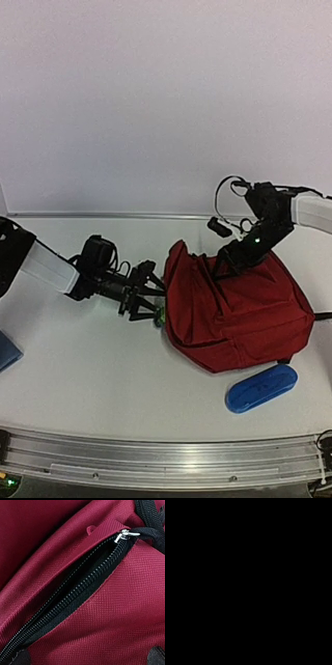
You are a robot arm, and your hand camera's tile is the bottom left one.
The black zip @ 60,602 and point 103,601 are 24 mm apart.
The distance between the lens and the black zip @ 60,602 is 90 mm.
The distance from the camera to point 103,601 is 95 mm.
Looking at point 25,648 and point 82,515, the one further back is point 82,515.
